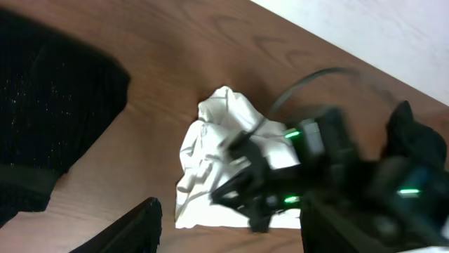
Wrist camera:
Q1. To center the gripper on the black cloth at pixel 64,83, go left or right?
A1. Looks like left.

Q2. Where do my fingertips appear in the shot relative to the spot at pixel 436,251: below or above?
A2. In the shot, the fingertips are above the spot at pixel 436,251.

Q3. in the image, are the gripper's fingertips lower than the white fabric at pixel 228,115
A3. Yes.

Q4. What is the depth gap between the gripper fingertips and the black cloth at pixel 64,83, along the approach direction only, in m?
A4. Roughly 0.273m ahead of the tips.

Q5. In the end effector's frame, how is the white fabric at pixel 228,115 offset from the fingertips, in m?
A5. The gripper should go 0.005m to the right, 0.110m down and 0.354m forward.

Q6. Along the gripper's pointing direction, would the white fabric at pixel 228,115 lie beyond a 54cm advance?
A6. No.

